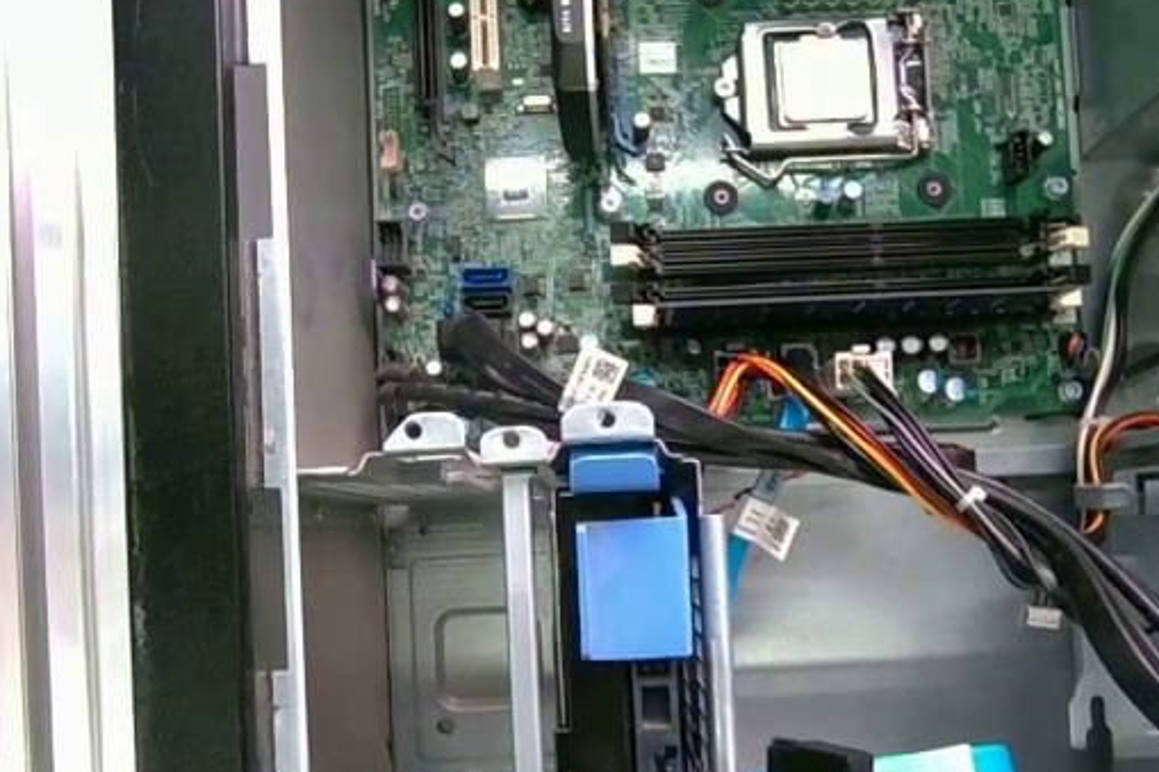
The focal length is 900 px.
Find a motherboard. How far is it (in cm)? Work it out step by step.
Position in the image: (677, 160)
Edge pixels: (376, 186), (1073, 186)
Size in pixels = 1073 − 376 = 697 px
Real size ≈ 24.3 cm
Distance = focal length × real size / size in pixels = 900 × 24.3 / 697 = 31.4 cm
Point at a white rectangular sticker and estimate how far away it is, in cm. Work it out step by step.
Position in the image: (761, 524)
Edge pixels: (740, 515), (793, 541)
Size in pixels = √((793 − 740)² + (541 − 515)²) = 59 px
Real size ≈ 1.8 cm
Distance = focal length × real size / size in pixels = 900 × 1.8 / 59 = 27.5 cm
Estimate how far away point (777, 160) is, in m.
0.314
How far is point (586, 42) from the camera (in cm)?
24.6
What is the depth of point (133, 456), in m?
0.151
